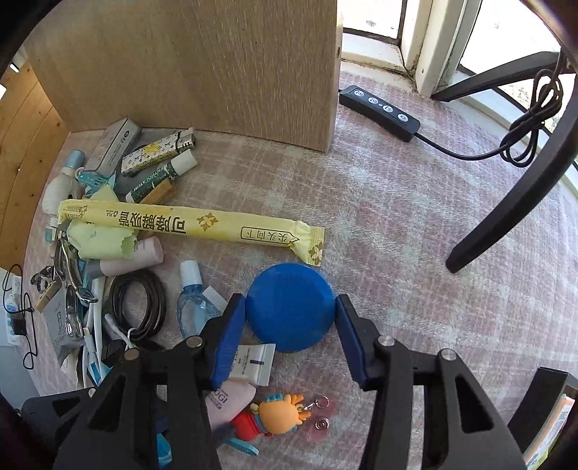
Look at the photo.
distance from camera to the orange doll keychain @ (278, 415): 10 cm
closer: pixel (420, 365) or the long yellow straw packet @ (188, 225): pixel (420, 365)
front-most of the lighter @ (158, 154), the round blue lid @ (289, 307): the round blue lid
